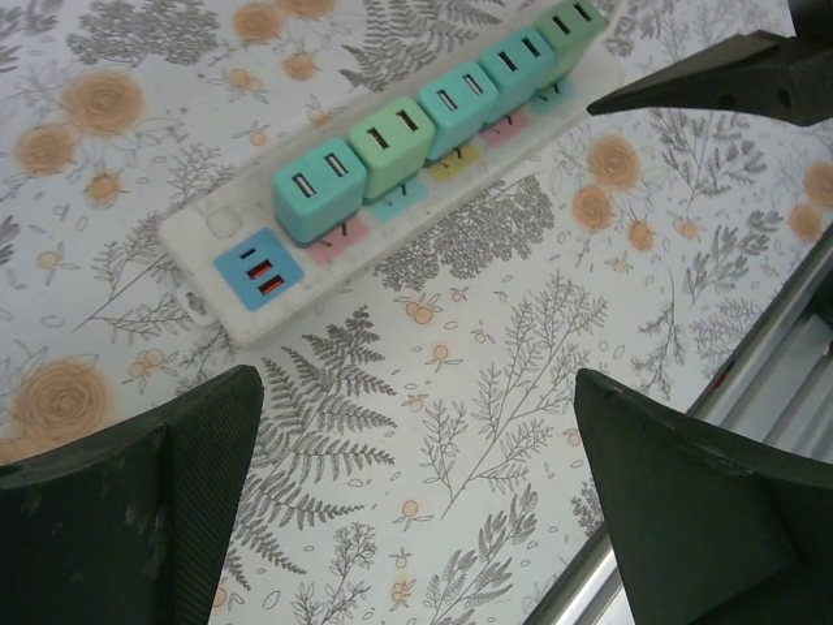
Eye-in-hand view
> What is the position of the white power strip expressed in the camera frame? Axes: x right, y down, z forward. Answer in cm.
(-9.8, -4.8, 26.4)
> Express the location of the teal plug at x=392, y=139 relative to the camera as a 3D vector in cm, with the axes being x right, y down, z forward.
(-0.9, -8.2, 24.1)
